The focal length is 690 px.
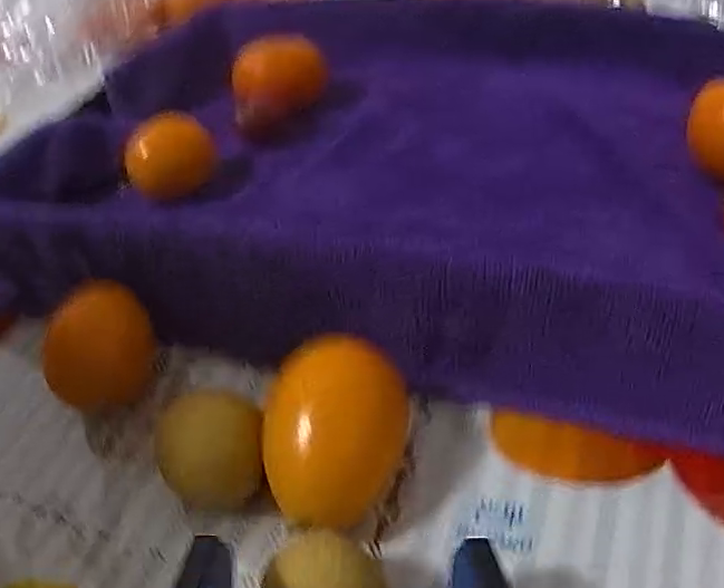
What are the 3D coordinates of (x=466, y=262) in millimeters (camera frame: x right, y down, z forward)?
(23, -7, 152)

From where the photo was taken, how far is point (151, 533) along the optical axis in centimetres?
14.9

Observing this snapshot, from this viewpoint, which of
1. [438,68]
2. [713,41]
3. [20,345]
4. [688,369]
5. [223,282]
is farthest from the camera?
[438,68]

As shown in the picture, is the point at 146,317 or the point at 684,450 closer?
the point at 684,450

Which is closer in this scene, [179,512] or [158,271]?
[179,512]

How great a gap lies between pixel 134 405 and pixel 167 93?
0.595 feet

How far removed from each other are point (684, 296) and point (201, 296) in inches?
4.79

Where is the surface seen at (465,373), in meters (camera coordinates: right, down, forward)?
(0.025, 0.019, 0.164)

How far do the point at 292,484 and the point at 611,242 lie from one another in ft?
0.417

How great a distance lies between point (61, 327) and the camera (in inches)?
6.73

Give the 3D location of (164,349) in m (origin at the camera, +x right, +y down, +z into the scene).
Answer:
(-0.059, 0.016, 0.198)

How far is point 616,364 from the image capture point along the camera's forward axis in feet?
0.484

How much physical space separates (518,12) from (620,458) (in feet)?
0.753

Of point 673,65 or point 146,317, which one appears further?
point 673,65

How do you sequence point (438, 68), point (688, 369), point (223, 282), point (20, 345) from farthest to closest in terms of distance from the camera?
point (438, 68), point (20, 345), point (223, 282), point (688, 369)

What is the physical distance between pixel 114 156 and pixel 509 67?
182mm

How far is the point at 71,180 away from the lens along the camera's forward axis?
0.256 meters

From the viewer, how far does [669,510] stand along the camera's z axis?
0.452ft

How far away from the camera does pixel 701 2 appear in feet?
0.910

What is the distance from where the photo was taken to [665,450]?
149mm

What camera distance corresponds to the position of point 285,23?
0.341 metres

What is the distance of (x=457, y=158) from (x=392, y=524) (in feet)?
0.487

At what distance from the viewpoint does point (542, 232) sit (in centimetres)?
21.1
